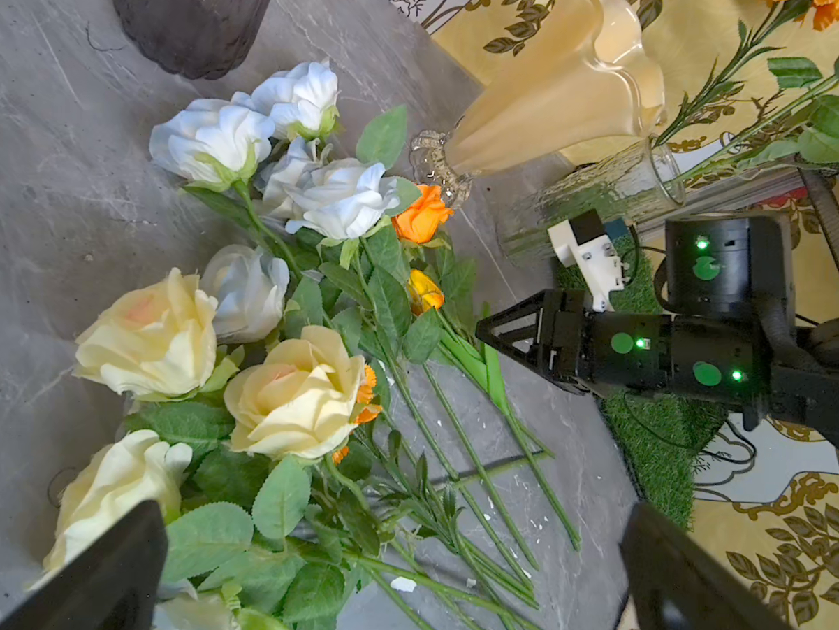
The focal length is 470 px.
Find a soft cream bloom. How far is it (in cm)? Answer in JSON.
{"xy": [288, 399], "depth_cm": 24.4}
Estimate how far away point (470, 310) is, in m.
0.50
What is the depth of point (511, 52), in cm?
68.3
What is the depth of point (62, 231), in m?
0.29
